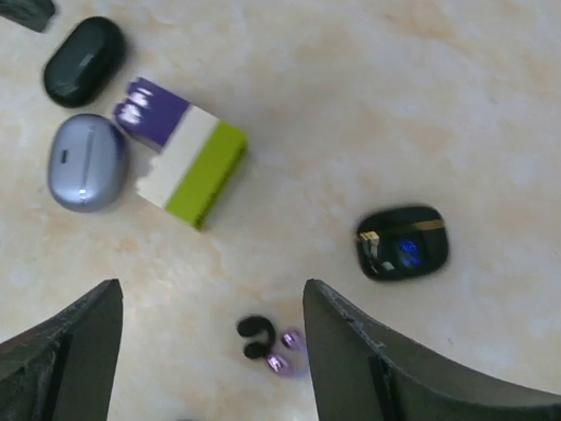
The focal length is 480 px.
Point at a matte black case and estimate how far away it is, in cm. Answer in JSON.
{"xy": [84, 60], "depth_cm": 30.9}
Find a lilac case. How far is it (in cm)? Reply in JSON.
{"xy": [87, 161], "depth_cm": 29.4}
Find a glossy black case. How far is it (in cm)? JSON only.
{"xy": [402, 242], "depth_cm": 27.4}
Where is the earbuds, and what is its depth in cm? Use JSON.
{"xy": [256, 336], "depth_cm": 29.5}
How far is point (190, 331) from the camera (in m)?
0.30
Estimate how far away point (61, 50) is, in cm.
31.2
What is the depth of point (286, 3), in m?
0.33
